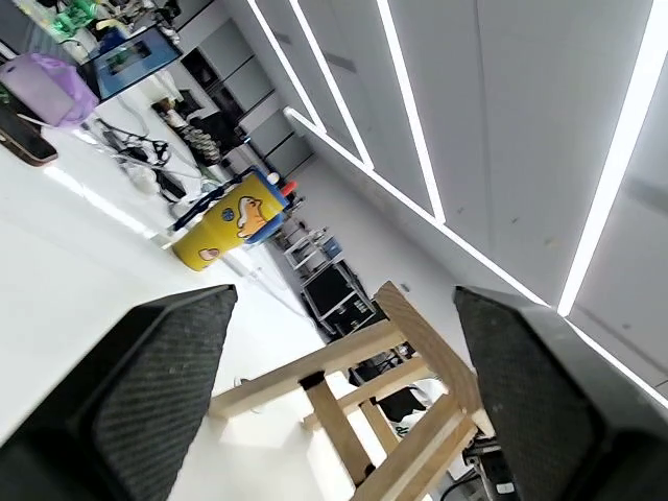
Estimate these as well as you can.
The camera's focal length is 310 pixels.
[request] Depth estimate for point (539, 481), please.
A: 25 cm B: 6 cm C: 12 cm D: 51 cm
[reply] B
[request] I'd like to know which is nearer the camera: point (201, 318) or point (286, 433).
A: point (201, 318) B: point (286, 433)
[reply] A
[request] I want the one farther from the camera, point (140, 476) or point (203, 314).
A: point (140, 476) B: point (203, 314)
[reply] B
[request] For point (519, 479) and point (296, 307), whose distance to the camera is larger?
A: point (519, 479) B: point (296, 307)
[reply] B
